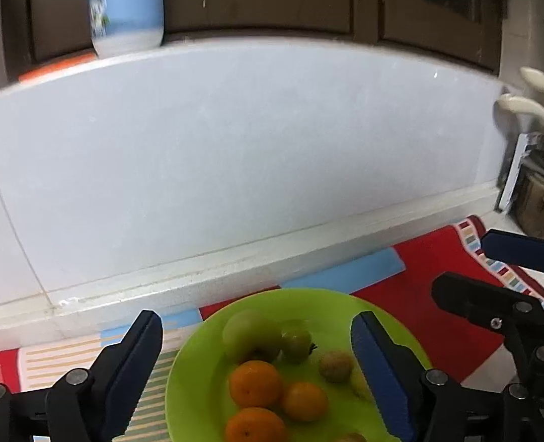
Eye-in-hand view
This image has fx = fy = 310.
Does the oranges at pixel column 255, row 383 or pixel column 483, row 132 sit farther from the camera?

pixel column 483, row 132

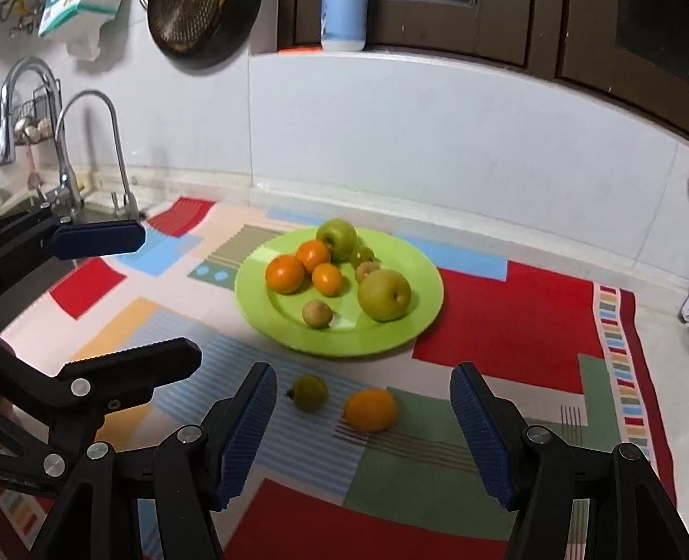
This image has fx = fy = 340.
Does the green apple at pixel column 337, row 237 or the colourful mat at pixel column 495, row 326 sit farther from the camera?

green apple

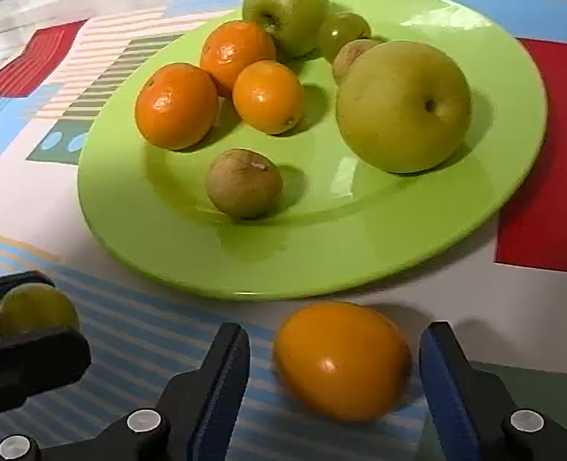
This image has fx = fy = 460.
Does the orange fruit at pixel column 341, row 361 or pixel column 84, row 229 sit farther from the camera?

pixel column 84, row 229

